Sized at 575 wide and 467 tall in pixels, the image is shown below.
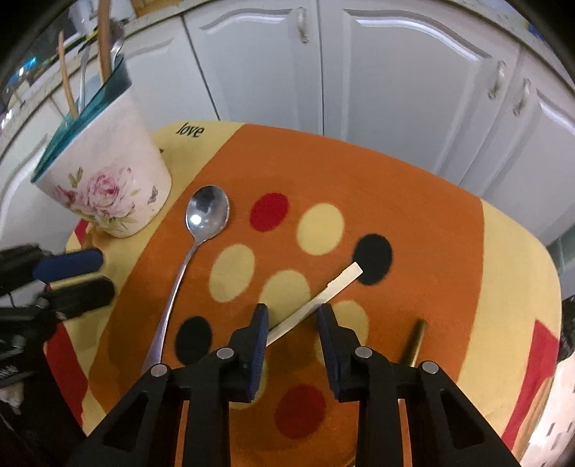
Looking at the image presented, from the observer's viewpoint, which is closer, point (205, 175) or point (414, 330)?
point (414, 330)

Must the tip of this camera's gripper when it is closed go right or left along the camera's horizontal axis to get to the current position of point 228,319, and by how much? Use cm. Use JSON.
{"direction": "left", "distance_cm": 3.9}

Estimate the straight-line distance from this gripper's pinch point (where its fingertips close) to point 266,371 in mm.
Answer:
37

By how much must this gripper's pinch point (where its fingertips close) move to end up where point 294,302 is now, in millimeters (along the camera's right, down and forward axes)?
(2, -8, 4)

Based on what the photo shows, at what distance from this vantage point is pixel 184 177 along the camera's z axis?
0.195 meters

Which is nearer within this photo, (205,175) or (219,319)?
(219,319)

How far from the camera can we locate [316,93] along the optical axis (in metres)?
0.492

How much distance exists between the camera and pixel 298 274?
0.460 feet

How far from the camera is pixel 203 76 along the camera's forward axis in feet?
1.852

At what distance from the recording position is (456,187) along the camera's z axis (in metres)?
0.154

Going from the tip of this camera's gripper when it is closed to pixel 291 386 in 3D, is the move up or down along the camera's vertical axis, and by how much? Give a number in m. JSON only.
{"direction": "down", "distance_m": 0.039}

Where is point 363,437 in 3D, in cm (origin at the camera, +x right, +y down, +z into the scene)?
(2.1, 5.2, 4.5)

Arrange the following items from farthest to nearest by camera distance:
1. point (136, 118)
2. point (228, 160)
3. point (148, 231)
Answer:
point (228, 160)
point (148, 231)
point (136, 118)

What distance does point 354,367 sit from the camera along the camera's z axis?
76 mm

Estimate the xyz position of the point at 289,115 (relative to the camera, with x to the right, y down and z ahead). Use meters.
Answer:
(0.000, -0.452, 0.612)

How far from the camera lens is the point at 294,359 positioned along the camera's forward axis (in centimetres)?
11.9

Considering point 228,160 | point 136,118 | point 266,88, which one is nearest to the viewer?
point 136,118

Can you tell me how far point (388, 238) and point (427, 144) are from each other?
511mm

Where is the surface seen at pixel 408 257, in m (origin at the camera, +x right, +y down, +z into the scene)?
(0.081, 0.001, 0.136)

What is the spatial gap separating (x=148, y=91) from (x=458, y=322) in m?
0.830

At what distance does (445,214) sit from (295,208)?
12.3 centimetres

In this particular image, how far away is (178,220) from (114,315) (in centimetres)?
10.3

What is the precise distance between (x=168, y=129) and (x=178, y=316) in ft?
0.908

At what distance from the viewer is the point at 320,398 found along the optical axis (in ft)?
0.351

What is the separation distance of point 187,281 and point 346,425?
142 mm

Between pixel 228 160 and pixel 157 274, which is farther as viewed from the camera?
pixel 228 160

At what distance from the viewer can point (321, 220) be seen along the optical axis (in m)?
0.155
